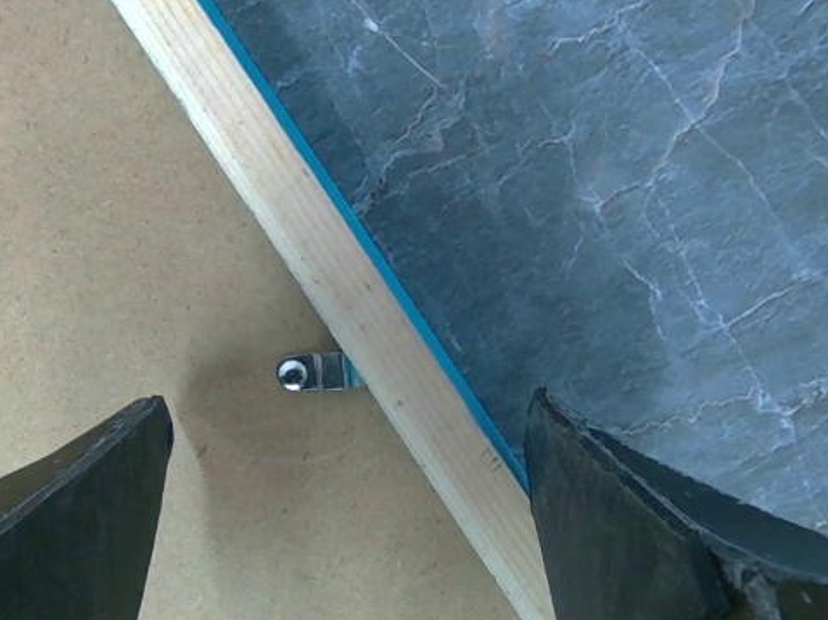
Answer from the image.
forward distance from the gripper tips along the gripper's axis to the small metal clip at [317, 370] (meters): 0.011
